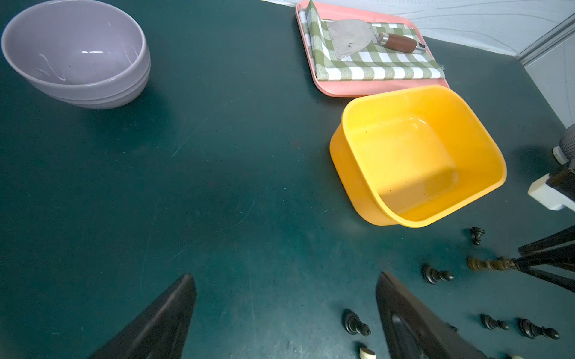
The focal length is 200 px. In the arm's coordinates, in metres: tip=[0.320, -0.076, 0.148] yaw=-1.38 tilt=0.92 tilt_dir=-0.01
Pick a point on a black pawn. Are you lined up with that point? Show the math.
Black pawn: pixel (490, 323)
Going straight down, the gripper lands at: (253, 280)
Error right in the image ≈ 0.303 m
Error up in the image ≈ -0.051 m
Image right, in the arm's axes = (cos(yaw), sin(yaw)) = (cos(-1.38), sin(-1.38)) = (0.190, -0.982)
Image up, in the arm's axes = (-sin(yaw), cos(yaw)) = (0.982, 0.190)
Move = error right × image right + error up × image up = 0.303 × (0.190, -0.982) + (-0.051) × (0.982, 0.190) = (0.007, -0.307) m
New position = tip + move = (0.320, -0.076) + (0.007, -0.307) = (0.327, -0.383) m
Length of the move = √(0.007² + (-0.307)²) = 0.307 m
Lined up (within 0.02 m)? 0.307 ≥ 0.02, so no
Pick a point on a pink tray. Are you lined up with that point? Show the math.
Pink tray: pixel (336, 89)
Going straight down, the gripper lands at: (253, 280)
Error right in the image ≈ 0.121 m
Error up in the image ≈ 0.270 m
Image right, in the arm's axes = (cos(yaw), sin(yaw)) = (cos(-1.38), sin(-1.38)) = (0.190, -0.982)
Image up, in the arm's axes = (-sin(yaw), cos(yaw)) = (0.982, 0.190)
Move = error right × image right + error up × image up = 0.121 × (0.190, -0.982) + 0.270 × (0.982, 0.190) = (0.288, -0.068) m
New position = tip + move = (0.320, -0.076) + (0.288, -0.068) = (0.608, -0.144) m
Length of the move = √(0.288² + (-0.068)²) = 0.296 m
Lined up (within 0.02 m)? 0.296 ≥ 0.02, so no
